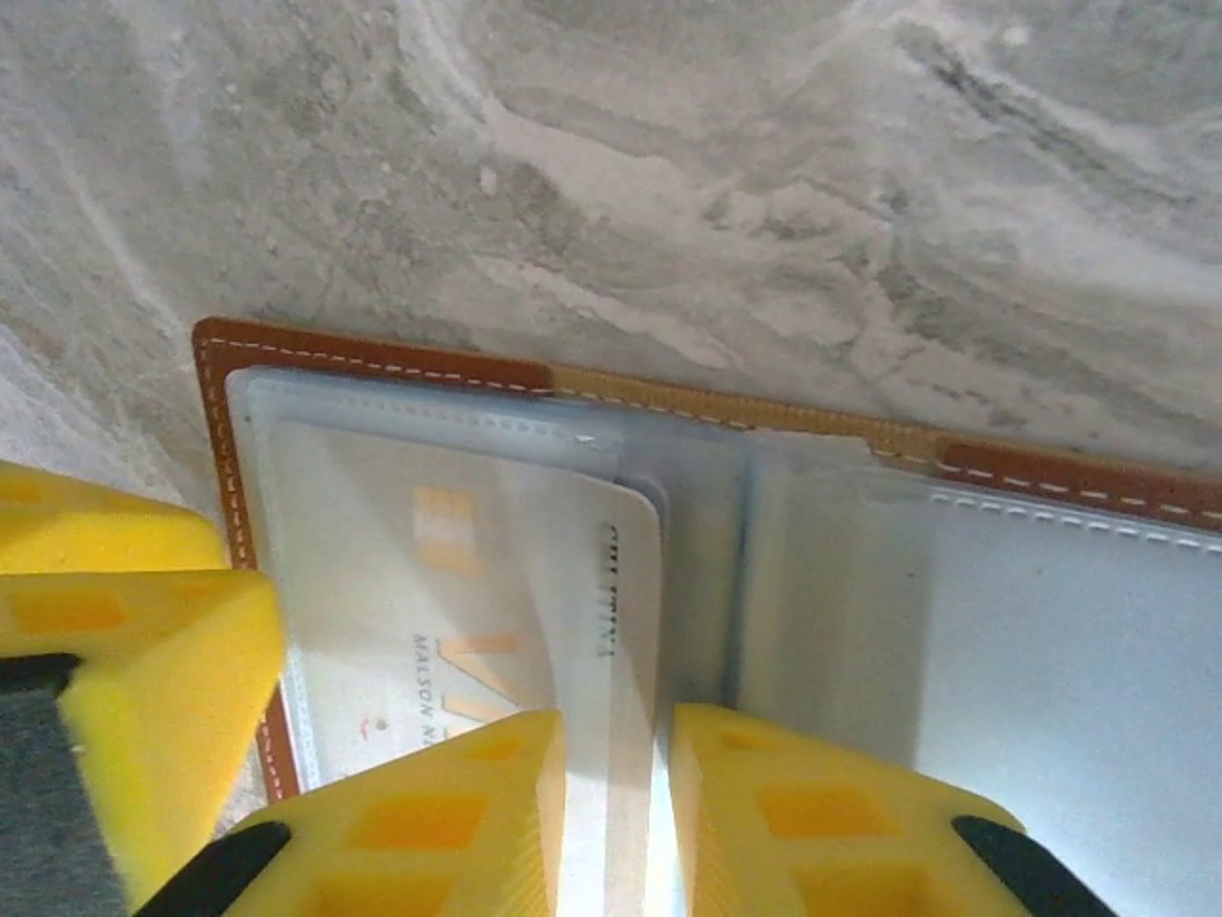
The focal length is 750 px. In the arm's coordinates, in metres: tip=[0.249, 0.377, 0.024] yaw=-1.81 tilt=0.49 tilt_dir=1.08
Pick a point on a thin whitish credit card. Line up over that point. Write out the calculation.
Thin whitish credit card: pixel (464, 591)
Going straight down, the gripper lands at: (623, 739)
Gap right in the image ~ -0.021 m
Gap up in the image ~ 0.016 m
Image right, in the arm's axes = (cos(yaw), sin(yaw)) = (cos(-1.81), sin(-1.81)) = (-0.237, -0.972)
Image up, in the arm's axes = (-sin(yaw), cos(yaw)) = (0.972, -0.237)
Move = gap right * image right + gap up * image up = -0.021 * (-0.237, -0.972) + 0.016 * (0.972, -0.237) = (0.021, 0.017) m
New position = tip + move = (0.249, 0.377) + (0.021, 0.017) = (0.270, 0.394) m
Length of the move = sqrt(0.021**2 + 0.017**2) = 0.027 m
Lined up to begin with (within 0.02 m)? 0.027 >= 0.02, so no
